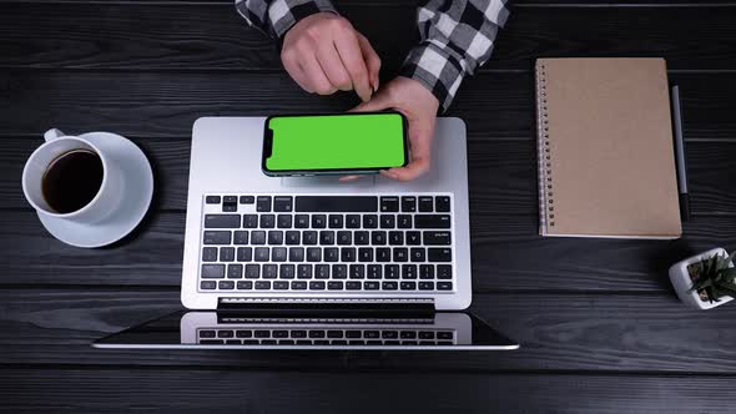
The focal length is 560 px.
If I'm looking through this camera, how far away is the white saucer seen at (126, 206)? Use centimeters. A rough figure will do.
Roughly 61cm.
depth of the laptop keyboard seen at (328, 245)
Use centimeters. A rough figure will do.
The laptop keyboard seen at (328, 245) sits about 61cm away.
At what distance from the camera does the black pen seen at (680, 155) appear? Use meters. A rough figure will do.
Maybe 0.64m.
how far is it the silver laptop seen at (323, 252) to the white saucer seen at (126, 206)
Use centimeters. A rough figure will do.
It's about 22cm.
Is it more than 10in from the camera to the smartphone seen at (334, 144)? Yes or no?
Yes
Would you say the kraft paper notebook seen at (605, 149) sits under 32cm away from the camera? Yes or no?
No
